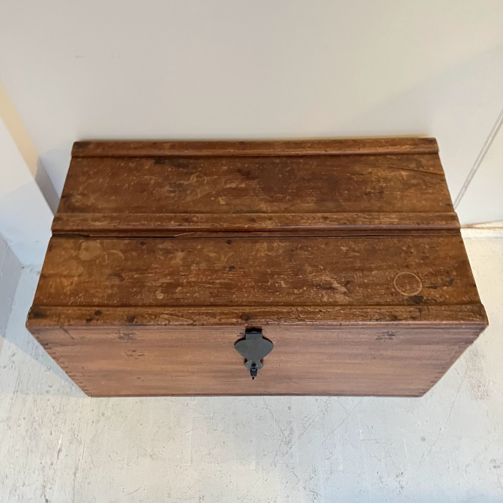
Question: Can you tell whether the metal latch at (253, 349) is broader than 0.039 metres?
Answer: yes

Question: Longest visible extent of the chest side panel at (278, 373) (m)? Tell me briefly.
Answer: Measured end to end, the chest side panel at (278, 373) is approximately 0.88 metres.

